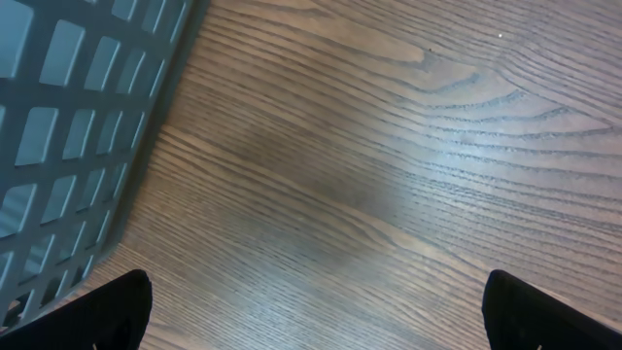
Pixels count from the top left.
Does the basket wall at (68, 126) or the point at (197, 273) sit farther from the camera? That would be the point at (197, 273).
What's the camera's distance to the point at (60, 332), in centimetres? It's 6.6 cm away.
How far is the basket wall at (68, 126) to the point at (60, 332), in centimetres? They're about 12.4 cm apart.
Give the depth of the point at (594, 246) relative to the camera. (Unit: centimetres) Approximately 22.0 cm.
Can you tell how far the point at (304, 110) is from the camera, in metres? Its depth is about 0.235 m.
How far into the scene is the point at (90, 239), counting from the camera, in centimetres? 22.4 cm.
